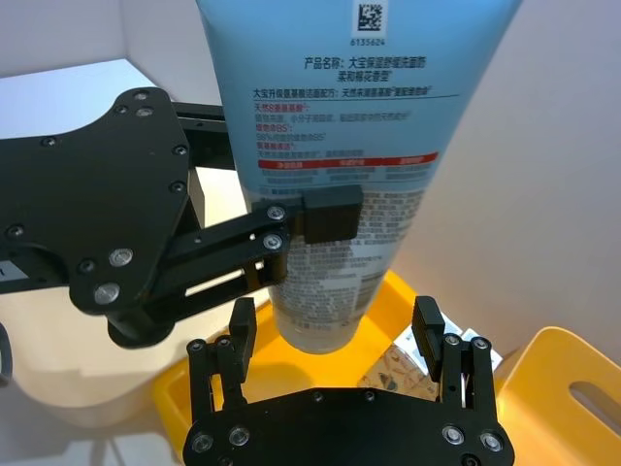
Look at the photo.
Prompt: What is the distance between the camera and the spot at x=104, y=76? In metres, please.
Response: Roughly 0.635 m from the viewpoint.

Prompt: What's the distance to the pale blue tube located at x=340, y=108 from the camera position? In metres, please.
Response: It's about 0.097 m away.

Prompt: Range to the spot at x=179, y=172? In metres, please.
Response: 0.123 m from the camera.

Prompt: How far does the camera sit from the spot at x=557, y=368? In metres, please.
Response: Depth: 0.358 m.

